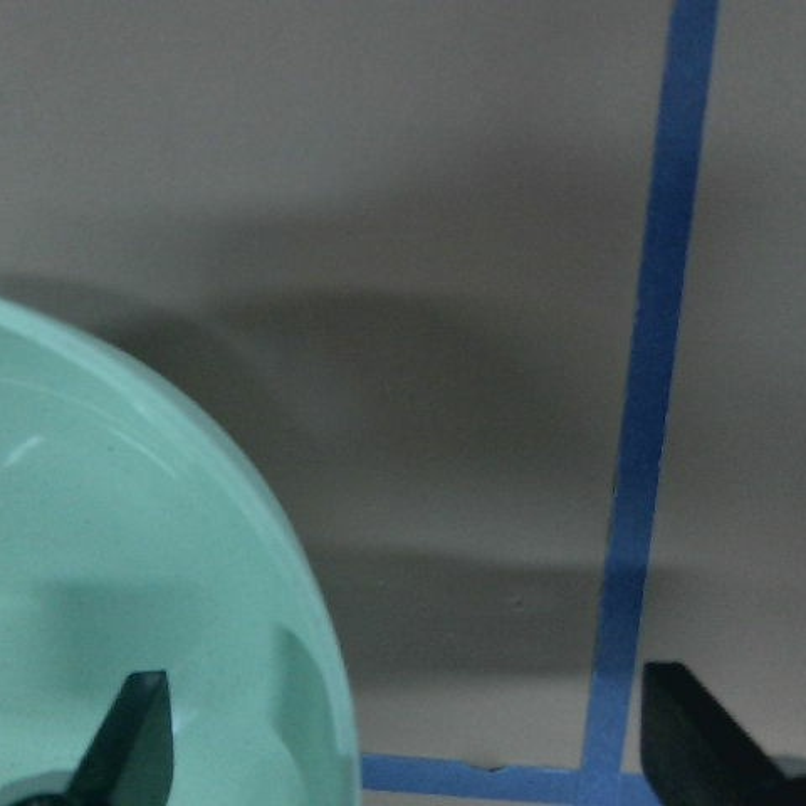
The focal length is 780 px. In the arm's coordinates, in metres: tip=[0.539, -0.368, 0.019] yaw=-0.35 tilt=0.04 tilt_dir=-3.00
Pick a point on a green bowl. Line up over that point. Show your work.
Green bowl: at (31, 528)
Spot straight below the gripper: (397, 642)
Offset right in the picture ≈ -0.080 m
Offset up in the picture ≈ 0.030 m
Picture right, in the arm's axes = (cos(yaw), sin(yaw)) = (cos(-0.35), sin(-0.35)) = (0.939, -0.343)
Picture up, in the arm's axes = (-sin(yaw), cos(yaw)) = (0.343, 0.939)
Move = offset right * picture right + offset up * picture up = -0.080 * (0.939, -0.343) + 0.030 * (0.343, 0.939) = (-0.065, 0.056) m
Goal = tip + move = (0.539, -0.368) + (-0.065, 0.056) = (0.474, -0.312) m
Distance to move = sqrt((-0.065)^2 + 0.056^2) = 0.086 m
Lined up already (within 0.02 m)? 0.086 >= 0.02, so no
